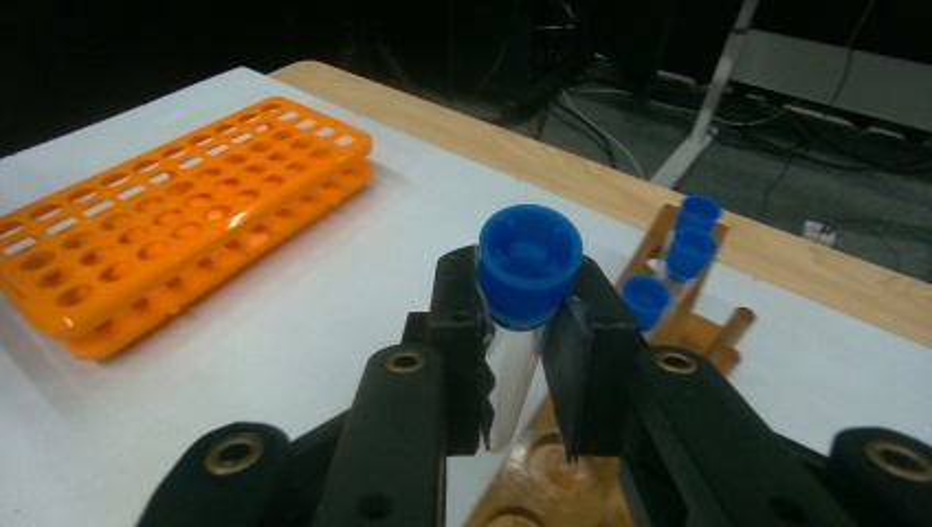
Operator: Going by the photo, to move the orange rack at (124, 244) to where the smooth blue plastic cap at (691, 253) is, would you go right or left?
Robot: right
Operator: If the gripper picked up the orange rack at (124, 244), would it bring it closer to the camera or farther from the camera to place it at the smooth blue plastic cap at (691, 253)?
Robot: closer
Operator: Is the smooth blue plastic cap at (691, 253) slimmer than 1 inch? (yes/no)
Robot: yes
